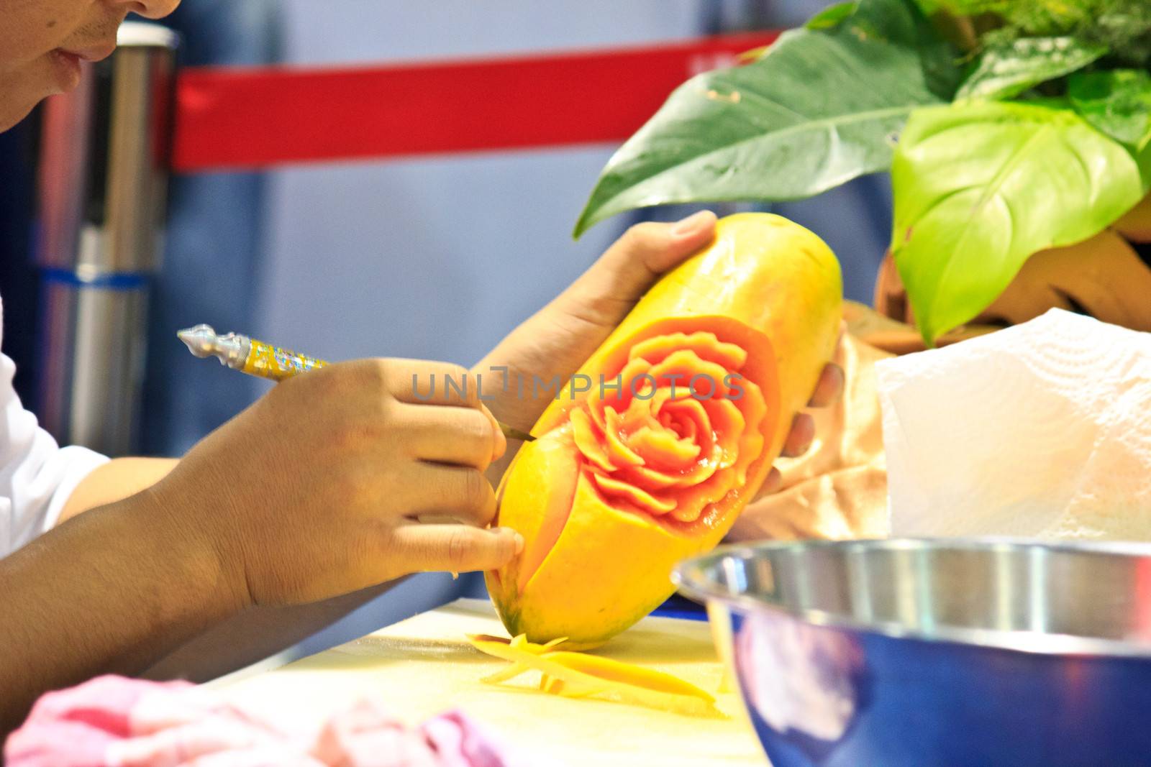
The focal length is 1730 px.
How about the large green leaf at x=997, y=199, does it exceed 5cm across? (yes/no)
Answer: Yes
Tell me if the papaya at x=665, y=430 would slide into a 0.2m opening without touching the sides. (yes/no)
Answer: Yes
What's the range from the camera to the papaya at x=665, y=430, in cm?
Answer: 81.5cm
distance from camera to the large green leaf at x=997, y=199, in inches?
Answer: 35.0in
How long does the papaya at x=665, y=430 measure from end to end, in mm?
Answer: 234mm
